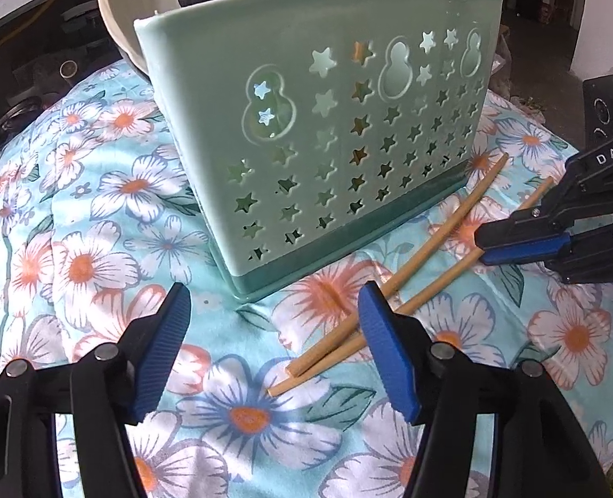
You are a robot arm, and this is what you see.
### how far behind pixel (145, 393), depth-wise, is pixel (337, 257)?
about 0.111 m

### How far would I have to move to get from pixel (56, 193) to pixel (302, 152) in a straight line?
about 0.215 m

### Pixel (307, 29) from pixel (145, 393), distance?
about 0.114 m

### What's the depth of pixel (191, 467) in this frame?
about 0.112 m

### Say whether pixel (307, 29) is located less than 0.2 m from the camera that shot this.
yes

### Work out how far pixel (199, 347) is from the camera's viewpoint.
about 0.152 m

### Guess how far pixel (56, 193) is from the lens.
about 0.205 m

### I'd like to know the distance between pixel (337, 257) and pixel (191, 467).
about 0.131 m

